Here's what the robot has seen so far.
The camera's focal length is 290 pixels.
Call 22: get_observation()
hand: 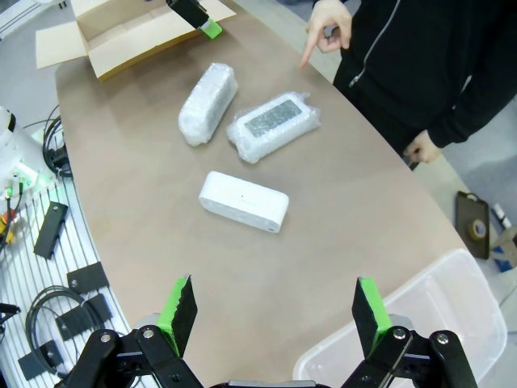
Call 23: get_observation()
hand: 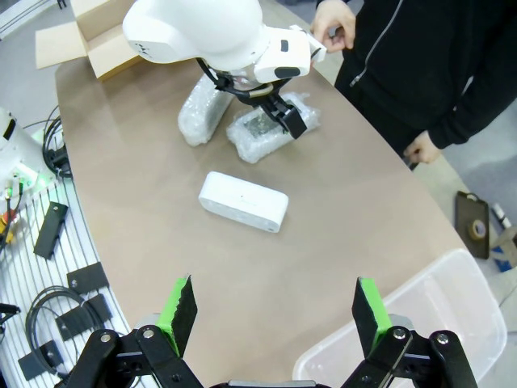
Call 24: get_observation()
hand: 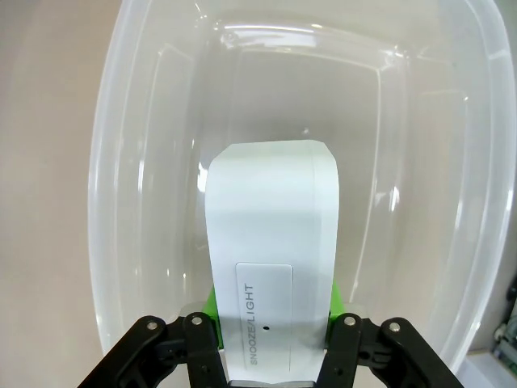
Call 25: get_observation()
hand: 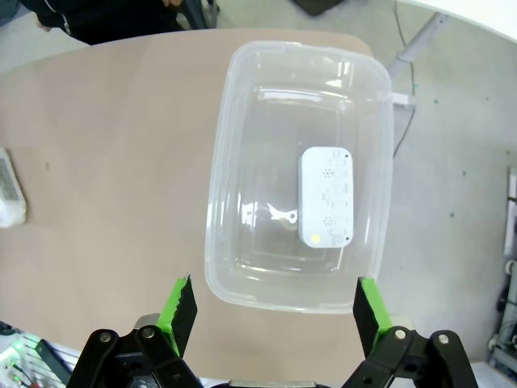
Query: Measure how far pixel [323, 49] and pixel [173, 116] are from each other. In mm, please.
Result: roughly 251 millimetres
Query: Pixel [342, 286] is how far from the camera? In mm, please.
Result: roughly 423 millimetres
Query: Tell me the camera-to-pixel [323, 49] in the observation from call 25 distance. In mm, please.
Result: roughly 335 millimetres
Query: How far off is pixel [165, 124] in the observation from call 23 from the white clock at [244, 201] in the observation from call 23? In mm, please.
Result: roughly 276 millimetres
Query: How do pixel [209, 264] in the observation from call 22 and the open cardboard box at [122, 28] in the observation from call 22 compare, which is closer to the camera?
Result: pixel [209, 264] in the observation from call 22
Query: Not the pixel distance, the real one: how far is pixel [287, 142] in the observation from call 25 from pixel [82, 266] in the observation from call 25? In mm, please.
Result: roughly 409 millimetres
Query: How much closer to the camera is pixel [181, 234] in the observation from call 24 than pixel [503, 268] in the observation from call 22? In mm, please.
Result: 1075 millimetres
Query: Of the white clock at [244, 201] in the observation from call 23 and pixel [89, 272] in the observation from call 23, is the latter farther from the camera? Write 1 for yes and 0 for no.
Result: 1
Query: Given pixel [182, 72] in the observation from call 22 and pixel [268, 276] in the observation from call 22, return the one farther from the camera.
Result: pixel [182, 72] in the observation from call 22
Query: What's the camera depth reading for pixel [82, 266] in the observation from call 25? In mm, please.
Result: roughly 445 millimetres
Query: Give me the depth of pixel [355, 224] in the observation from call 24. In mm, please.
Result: roughly 222 millimetres
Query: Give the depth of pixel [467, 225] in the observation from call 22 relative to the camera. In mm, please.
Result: roughly 1438 millimetres
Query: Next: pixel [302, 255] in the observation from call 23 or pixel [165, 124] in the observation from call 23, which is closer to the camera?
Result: pixel [302, 255] in the observation from call 23
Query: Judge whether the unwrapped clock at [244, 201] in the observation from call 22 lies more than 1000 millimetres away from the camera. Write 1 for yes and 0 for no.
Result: 0
